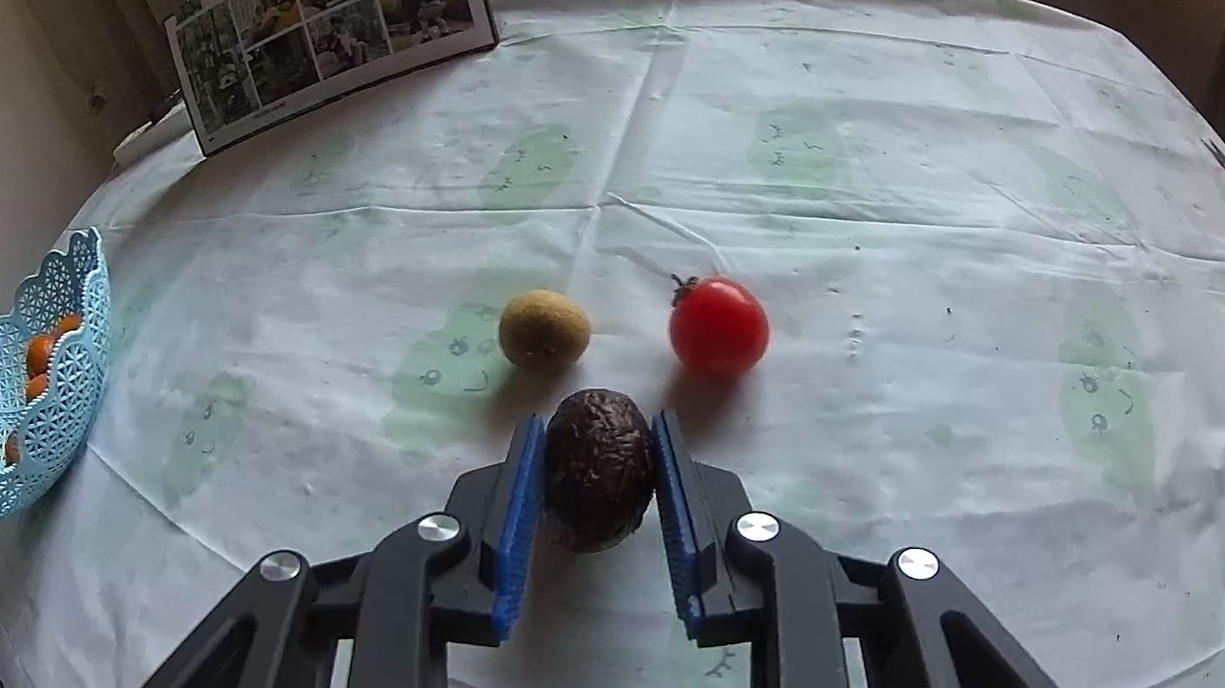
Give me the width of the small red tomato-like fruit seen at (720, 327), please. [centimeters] Roughly 2.8 cm
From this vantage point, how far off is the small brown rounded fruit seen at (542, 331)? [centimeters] Roughly 15.6 cm
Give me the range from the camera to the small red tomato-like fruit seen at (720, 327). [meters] Roughly 0.142 m
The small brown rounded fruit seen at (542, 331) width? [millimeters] Roughly 28 mm
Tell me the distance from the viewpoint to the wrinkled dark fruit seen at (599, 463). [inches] Roughly 4.0 in
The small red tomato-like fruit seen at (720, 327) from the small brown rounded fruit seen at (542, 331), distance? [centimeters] Roughly 5.2 cm
